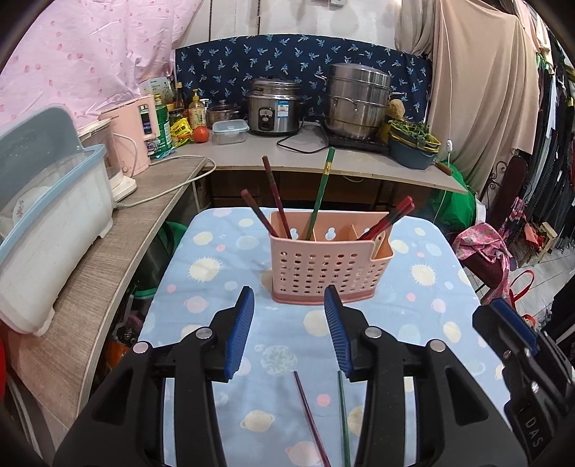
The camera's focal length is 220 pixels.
1. Depth to the steel steamer pot @ x=355, y=102, please.
About 727mm
2. how far past the pink perforated utensil holder @ x=329, y=264 is the spot at pixel x=467, y=158, depth-wise
About 723mm
3. Would you say the back counter @ x=306, y=158 is behind the wooden side counter @ x=107, y=251, depth-wise, from the camera's view? Answer yes or no.
Yes
4. How far off is the rice cooker @ x=274, y=107 from whoever took this picture?
About 824mm
5. Which is closest to the camera between the spot at pixel x=456, y=170 and the dark red chopstick @ x=310, y=420?
The dark red chopstick @ x=310, y=420
6. Is it the spot at pixel x=103, y=302 or the spot at pixel x=225, y=257 that's farther from the camera?
The spot at pixel x=225, y=257
7. Who's farther from the camera here, the spot at pixel x=144, y=316 or the spot at pixel x=363, y=287?
The spot at pixel x=144, y=316
